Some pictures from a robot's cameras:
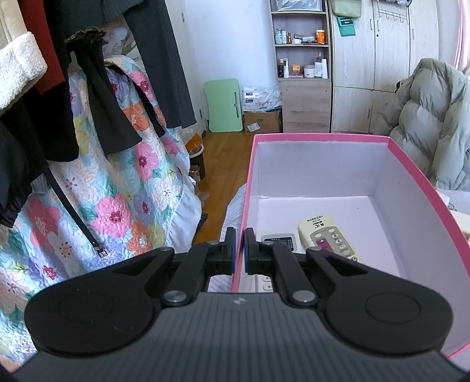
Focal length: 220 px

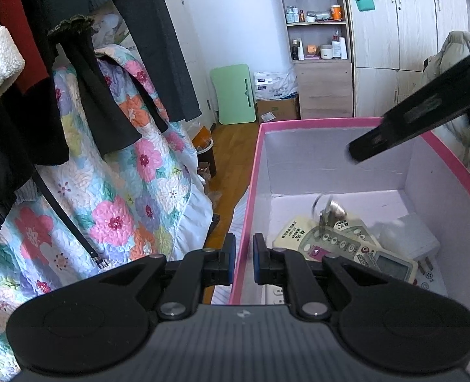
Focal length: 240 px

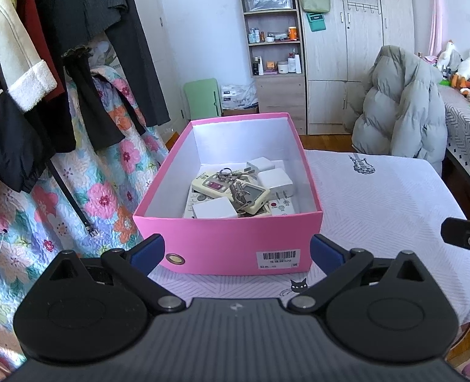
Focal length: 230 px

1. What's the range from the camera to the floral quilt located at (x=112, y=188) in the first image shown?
Around 23.8 inches.
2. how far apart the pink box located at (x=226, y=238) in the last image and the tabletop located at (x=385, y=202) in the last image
11.9 inches
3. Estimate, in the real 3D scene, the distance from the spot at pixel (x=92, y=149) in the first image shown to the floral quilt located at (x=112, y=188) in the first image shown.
Close to 5.5 inches.
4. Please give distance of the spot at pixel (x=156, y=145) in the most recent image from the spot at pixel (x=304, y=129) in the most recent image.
57.1 inches or so.
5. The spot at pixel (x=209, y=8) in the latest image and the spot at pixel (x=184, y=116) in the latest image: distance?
Straight line: 49.1 inches.
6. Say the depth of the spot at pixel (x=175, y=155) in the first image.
42.9 inches or so.
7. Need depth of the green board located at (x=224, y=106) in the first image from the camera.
Looks like 89.9 inches.
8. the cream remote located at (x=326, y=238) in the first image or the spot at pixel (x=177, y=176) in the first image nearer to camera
The cream remote located at (x=326, y=238) in the first image is the nearer one.
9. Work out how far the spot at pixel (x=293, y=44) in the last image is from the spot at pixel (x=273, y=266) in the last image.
Straight line: 83.1 inches.
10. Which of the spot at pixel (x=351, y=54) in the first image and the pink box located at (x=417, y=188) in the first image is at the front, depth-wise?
The pink box located at (x=417, y=188) in the first image is closer.
